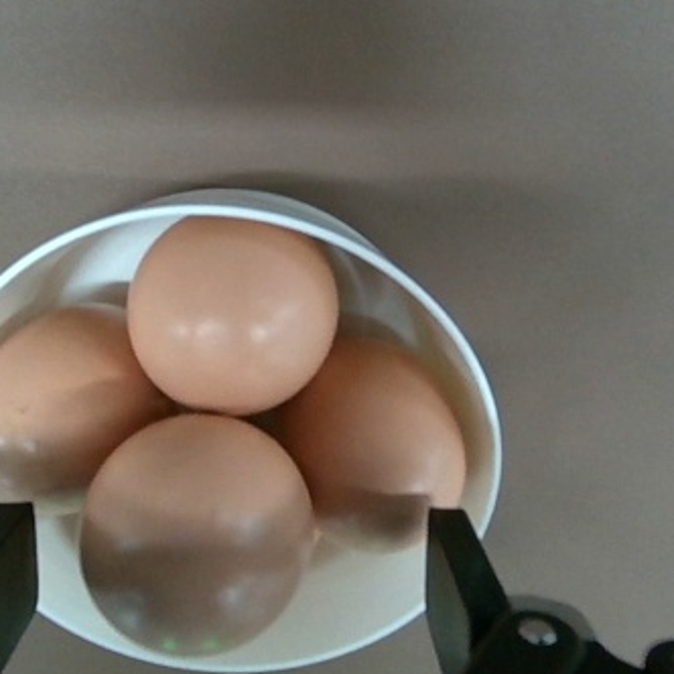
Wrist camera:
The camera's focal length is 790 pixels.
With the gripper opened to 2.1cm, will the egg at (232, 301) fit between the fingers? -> no
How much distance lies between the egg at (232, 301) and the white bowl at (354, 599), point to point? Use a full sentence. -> Taking depth into account, the egg at (232, 301) and the white bowl at (354, 599) are 9.0cm apart.
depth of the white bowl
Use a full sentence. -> Seen from the camera, the white bowl lies at a depth of 18.8cm.
